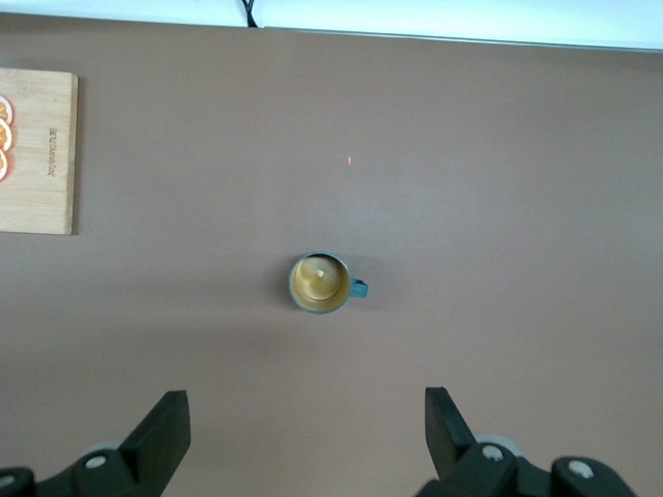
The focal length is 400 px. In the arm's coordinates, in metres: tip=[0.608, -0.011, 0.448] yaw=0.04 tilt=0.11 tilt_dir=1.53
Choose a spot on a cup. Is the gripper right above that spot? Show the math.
Cup: at (321, 282)
Going straight down, the gripper lands at: (321, 288)
Offset right in the image ≈ 0.000 m
Offset up in the image ≈ 0.009 m
Image right, in the arm's axes = (cos(yaw), sin(yaw)) = (cos(0.04), sin(0.04)) = (0.999, 0.040)
Image up, in the arm's axes = (-sin(yaw), cos(yaw)) = (-0.040, 0.999)
Move = offset right · image right + offset up · image up = 0.000 · (0.999, 0.040) + 0.009 · (-0.040, 0.999) = (0.000, 0.009) m
Target = tip + move = (0.608, -0.011) + (0.000, 0.009) = (0.608, -0.002) m
Distance to move = √(0.000² + 0.009²) = 0.009 m
Lined up (within 0.02 m)? 0.009 < 0.02, so yes
